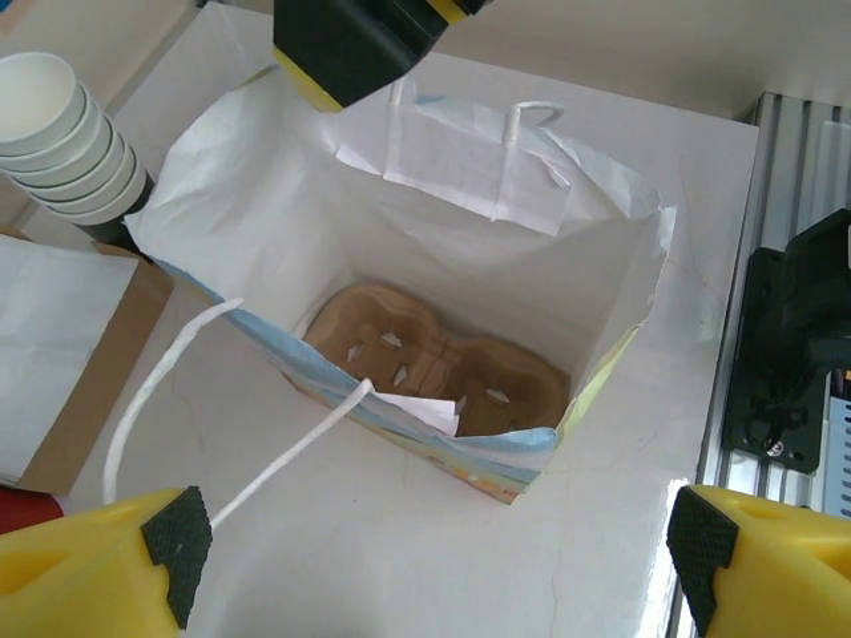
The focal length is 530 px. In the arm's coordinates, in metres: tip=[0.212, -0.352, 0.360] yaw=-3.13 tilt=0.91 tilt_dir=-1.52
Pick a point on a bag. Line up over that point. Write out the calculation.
Bag: at (527, 238)
Spot straight below the gripper: (459, 563)
Error right in the image ≈ 0.045 m
Error up in the image ≈ 0.156 m
Image right, in the arm's axes = (cos(yaw), sin(yaw)) = (cos(-3.13), sin(-3.13)) = (-1.000, -0.012)
Image up, in the arm's axes = (-sin(yaw), cos(yaw)) = (0.012, -1.000)
Move = error right × image right + error up × image up = 0.045 × (-1.000, -0.012) + 0.156 × (0.012, -1.000) = (-0.043, -0.157) m
Goal = tip + move = (0.212, -0.352) + (-0.043, -0.157) = (0.169, -0.509) m
Distance to move = √((-0.043)² + (-0.157)²) = 0.163 m
Lined up before moving (within 0.02 m)? 0.163 ≥ 0.02, so no
